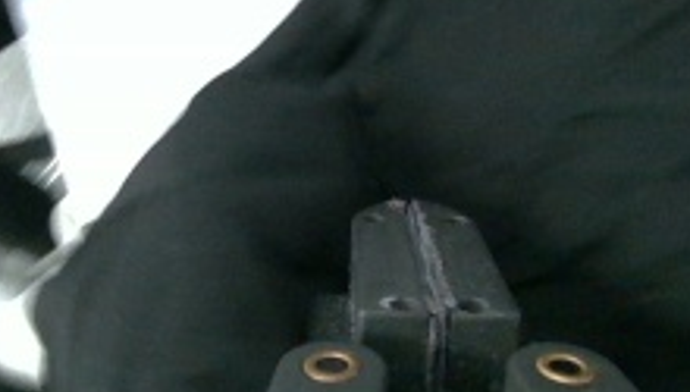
- depth separation the point at 290,139 to the point at 161,1: 2.1 inches.
- the point at 7,312 depth estimate: 13.0 inches.
- the point at 409,390 depth from viewpoint: 3.3 inches.
